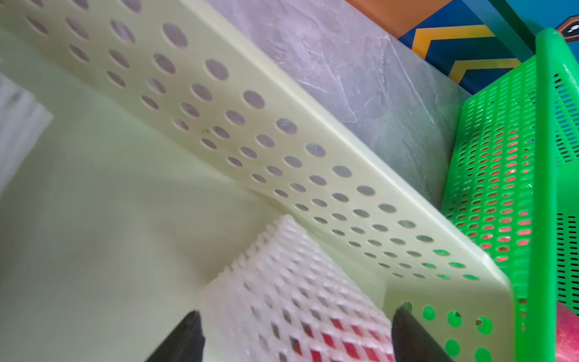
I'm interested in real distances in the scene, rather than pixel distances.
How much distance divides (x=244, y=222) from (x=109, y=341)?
7.4 centimetres

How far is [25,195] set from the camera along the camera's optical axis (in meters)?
0.113

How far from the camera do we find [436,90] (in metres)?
0.309

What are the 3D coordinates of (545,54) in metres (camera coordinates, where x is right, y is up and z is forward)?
(0.223, 0.103, 0.230)

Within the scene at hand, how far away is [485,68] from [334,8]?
246 mm

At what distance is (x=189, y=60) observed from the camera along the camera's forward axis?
0.092m

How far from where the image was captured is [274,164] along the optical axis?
12.8 cm

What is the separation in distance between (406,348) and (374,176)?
0.179 feet

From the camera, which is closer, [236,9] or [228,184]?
[228,184]

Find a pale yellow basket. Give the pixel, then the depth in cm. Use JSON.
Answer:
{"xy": [212, 102], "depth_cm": 10.6}

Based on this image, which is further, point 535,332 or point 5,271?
point 535,332

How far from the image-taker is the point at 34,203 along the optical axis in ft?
0.374

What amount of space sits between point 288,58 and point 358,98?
72mm

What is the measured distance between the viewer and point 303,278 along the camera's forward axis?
135mm

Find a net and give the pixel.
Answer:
[324, 354]

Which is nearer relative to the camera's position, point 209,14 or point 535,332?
point 209,14

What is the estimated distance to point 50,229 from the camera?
0.115 m

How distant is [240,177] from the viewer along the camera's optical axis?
0.495ft

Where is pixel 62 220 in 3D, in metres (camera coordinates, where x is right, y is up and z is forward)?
(-0.092, -0.015, 0.118)
